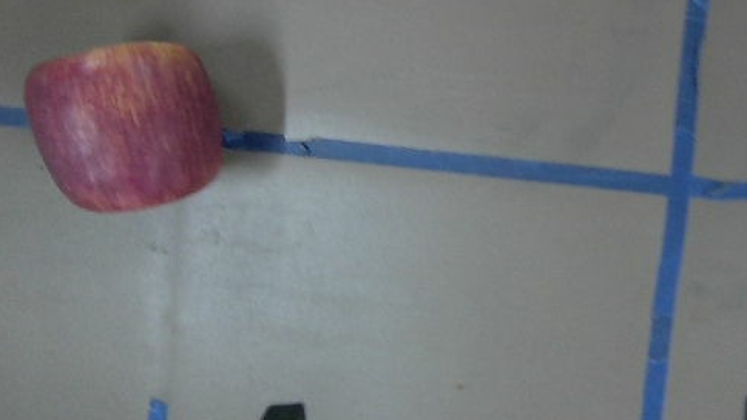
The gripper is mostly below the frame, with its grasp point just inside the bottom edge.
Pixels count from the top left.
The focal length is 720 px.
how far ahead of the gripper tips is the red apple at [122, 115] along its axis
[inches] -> 5.2 in.
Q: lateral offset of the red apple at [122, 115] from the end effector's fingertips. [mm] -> Best guess: 149 mm to the left.
